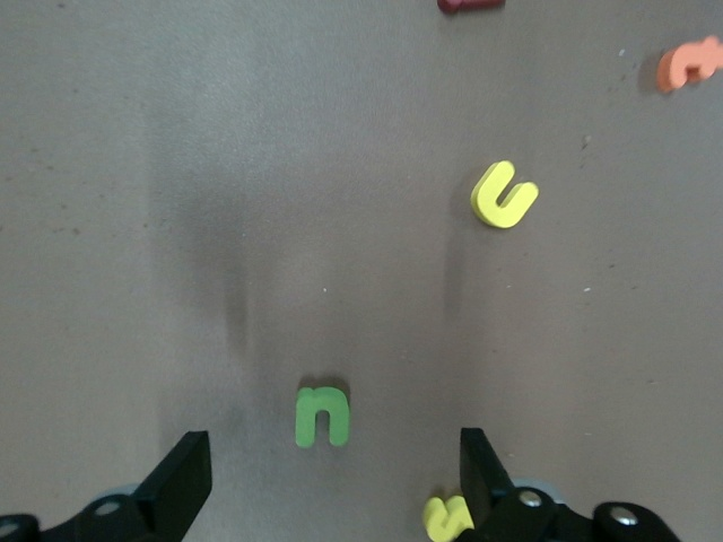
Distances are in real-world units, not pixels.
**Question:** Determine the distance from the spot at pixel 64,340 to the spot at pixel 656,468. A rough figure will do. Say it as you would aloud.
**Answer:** Twenty-nine centimetres.

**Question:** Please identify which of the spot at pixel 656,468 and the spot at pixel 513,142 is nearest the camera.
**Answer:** The spot at pixel 513,142.

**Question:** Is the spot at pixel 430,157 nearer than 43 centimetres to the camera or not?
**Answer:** Yes.

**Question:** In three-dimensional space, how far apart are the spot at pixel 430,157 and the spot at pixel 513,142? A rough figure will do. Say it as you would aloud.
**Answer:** Four centimetres.

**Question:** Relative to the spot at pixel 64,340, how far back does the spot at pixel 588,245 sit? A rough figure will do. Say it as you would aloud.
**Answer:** Three centimetres.

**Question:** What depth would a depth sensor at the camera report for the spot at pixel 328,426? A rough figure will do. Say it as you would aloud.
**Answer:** Twenty centimetres.

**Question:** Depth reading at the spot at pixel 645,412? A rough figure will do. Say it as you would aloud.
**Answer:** Twenty-two centimetres.

